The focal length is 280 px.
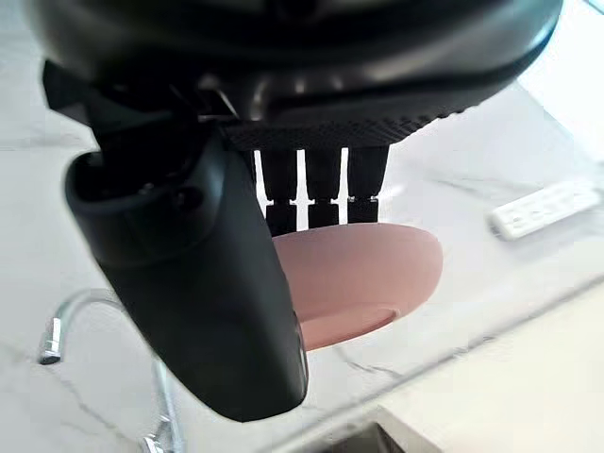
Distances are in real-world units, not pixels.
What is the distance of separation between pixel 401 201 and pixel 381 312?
22.21 inches

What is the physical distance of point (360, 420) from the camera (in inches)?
18.64

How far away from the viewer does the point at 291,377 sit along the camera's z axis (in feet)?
0.258

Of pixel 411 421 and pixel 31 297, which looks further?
pixel 31 297

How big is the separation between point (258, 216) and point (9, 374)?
82.1cm

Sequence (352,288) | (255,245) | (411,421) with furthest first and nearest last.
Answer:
(411,421), (352,288), (255,245)

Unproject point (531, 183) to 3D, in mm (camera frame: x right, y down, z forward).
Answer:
(492, -102, 614)

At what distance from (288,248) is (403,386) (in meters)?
0.509

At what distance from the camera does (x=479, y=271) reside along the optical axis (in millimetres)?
554

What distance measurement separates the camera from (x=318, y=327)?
129 millimetres

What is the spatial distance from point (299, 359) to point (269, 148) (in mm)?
61

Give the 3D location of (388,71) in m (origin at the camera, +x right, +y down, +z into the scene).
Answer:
(0.013, -0.026, 0.046)

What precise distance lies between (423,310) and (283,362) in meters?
0.530

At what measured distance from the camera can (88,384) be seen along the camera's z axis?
543 mm

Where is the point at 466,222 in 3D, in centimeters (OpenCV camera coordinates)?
(33.8, -1.7, 59.6)

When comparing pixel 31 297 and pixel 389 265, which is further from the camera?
pixel 31 297

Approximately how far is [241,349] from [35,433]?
29.75 inches

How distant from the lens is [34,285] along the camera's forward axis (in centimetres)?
61.6

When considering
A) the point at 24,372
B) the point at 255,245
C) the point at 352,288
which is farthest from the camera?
the point at 24,372

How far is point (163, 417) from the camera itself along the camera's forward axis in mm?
462

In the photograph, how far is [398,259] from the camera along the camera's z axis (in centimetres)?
9.7

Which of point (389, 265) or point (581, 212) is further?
point (581, 212)

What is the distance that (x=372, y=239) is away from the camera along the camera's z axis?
9.5cm
